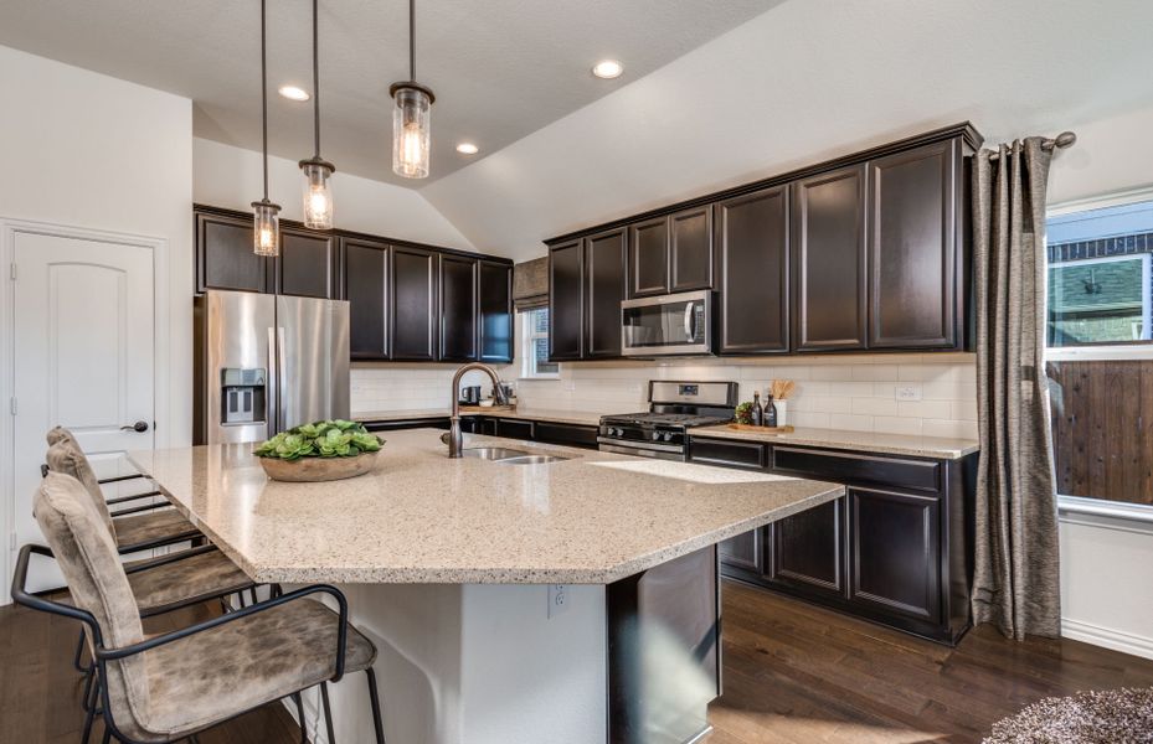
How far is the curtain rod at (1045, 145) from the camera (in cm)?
258.0
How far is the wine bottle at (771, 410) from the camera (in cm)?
340.8
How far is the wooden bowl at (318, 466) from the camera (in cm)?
178.6
